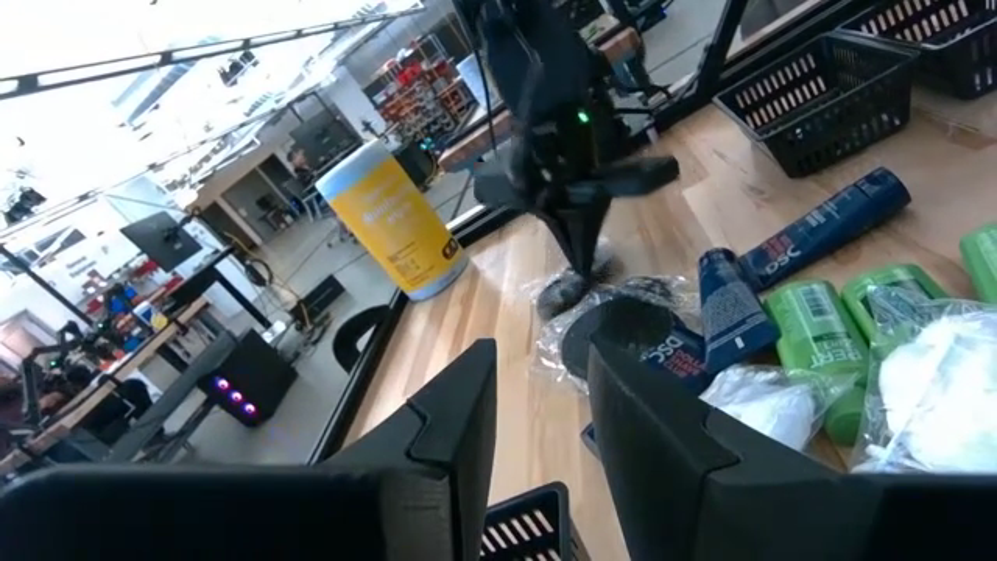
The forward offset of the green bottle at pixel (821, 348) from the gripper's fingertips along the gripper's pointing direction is 4.9 inches.
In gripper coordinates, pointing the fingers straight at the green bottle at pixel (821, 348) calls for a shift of 5.7 inches right and 2.2 inches down.
